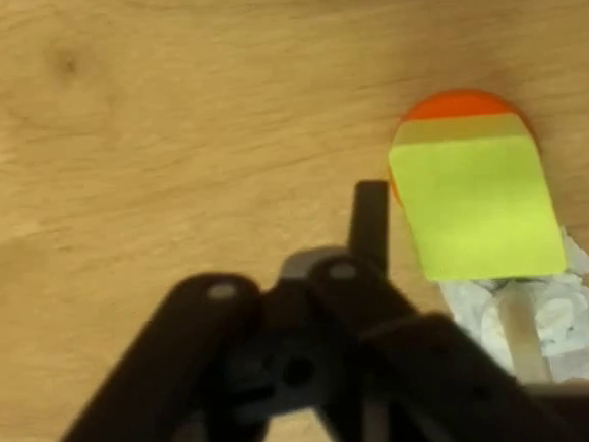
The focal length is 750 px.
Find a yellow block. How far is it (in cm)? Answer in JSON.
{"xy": [466, 160], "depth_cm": 14.3}
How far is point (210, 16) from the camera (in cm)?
19.8
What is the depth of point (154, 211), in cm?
20.8
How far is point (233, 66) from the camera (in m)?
0.199
